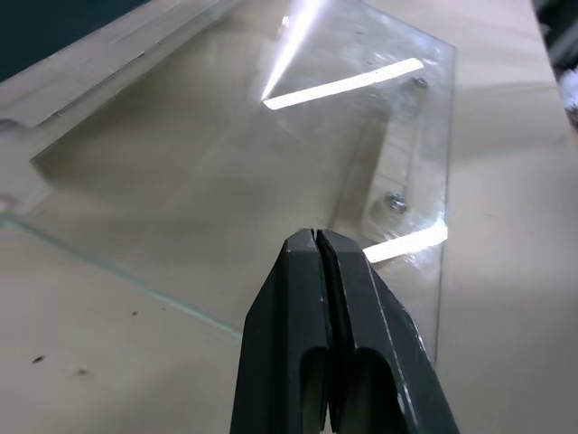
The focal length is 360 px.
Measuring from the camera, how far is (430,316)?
0.493 feet

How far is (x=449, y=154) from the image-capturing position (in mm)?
224

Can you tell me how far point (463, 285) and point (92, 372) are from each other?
152 millimetres

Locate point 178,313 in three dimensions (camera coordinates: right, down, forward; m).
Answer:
(-0.037, 0.032, 0.120)

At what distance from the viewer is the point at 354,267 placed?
0.072 m

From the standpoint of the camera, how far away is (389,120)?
227mm

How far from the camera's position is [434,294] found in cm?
15.7

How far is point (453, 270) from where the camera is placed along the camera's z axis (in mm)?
167

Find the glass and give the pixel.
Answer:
(271, 136)

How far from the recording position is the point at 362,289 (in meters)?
0.067

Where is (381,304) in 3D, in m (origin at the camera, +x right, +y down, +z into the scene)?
(0.017, 0.016, 0.065)

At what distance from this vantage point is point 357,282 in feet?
0.224

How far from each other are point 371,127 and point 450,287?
0.108 metres

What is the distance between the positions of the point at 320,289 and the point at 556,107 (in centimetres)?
35.7
